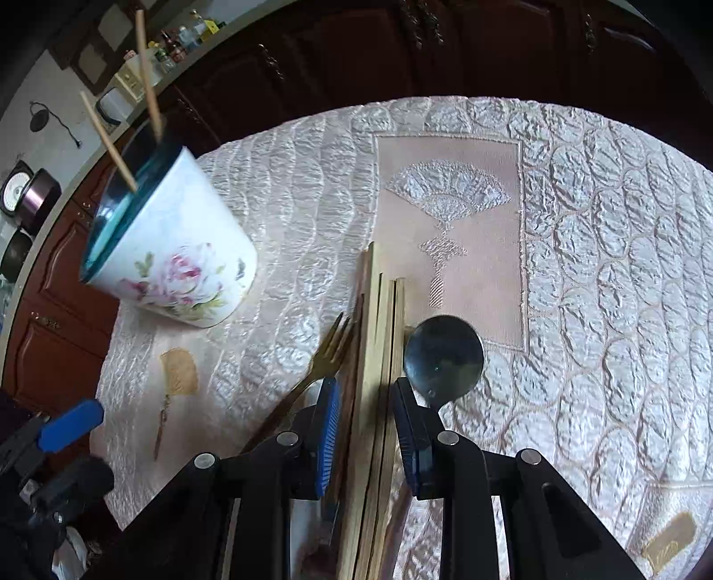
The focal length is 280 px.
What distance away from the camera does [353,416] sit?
130 millimetres

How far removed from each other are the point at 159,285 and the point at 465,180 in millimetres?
202

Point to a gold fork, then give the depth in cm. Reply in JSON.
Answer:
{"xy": [327, 353], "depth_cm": 15.4}

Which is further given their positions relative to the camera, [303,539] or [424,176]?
[424,176]

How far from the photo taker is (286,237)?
8.07 inches

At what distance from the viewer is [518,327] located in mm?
123

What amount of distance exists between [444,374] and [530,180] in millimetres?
129

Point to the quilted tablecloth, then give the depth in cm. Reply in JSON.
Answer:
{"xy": [579, 250], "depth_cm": 11.8}

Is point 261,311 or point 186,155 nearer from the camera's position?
point 186,155

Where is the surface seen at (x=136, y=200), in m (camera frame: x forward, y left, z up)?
(0.098, 0.116, 0.061)

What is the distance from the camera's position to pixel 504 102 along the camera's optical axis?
0.126 meters

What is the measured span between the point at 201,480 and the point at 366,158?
20.4 centimetres

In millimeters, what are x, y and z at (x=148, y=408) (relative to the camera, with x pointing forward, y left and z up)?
(187, 192, -83)

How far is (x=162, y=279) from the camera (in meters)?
0.135

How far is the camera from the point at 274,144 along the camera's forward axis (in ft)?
0.667

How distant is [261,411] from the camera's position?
0.151m

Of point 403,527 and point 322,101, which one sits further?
point 322,101

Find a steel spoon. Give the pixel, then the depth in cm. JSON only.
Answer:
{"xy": [443, 357], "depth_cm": 12.2}

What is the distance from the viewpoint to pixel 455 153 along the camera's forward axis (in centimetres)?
14.7

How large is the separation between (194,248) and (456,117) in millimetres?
190
